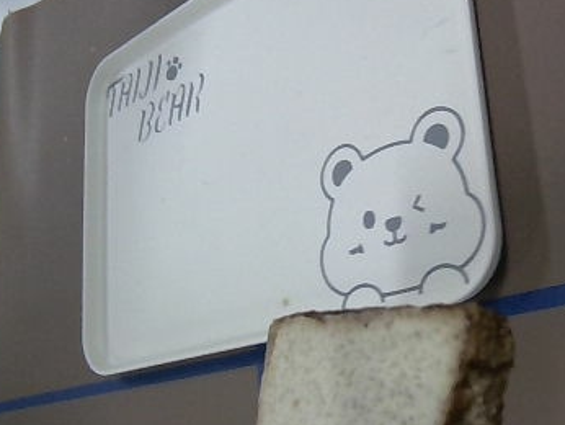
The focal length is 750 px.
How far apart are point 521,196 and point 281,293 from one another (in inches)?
6.82

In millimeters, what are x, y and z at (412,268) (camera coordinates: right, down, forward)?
(71, 31, 407)

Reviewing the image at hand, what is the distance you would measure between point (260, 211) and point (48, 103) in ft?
1.137

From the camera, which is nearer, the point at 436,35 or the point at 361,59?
the point at 436,35

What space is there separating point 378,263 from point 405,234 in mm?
25

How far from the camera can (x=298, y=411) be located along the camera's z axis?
0.163 m

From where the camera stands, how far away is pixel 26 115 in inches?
31.23

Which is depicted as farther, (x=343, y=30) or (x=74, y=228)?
(x=74, y=228)

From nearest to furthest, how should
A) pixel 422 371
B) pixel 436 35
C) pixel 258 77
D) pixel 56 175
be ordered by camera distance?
pixel 422 371 < pixel 436 35 < pixel 258 77 < pixel 56 175

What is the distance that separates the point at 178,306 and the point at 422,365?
1.400 feet

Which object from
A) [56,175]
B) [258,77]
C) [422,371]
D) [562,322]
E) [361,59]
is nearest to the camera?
[422,371]

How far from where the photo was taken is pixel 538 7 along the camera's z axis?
38.2 centimetres

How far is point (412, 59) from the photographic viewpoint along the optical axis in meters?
0.434

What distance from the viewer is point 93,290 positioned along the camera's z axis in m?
0.629

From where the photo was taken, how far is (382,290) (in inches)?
16.50

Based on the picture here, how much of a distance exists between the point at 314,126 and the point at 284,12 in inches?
3.68

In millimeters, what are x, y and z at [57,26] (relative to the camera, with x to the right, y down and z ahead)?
(-217, -180, 777)

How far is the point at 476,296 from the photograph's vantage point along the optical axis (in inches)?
14.92

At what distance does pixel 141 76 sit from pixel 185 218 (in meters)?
0.146

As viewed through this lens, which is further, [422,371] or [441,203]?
[441,203]

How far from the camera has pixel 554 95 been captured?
366 mm

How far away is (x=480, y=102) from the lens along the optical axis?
39.4cm

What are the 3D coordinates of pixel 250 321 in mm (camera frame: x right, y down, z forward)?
(-21, 71, 496)
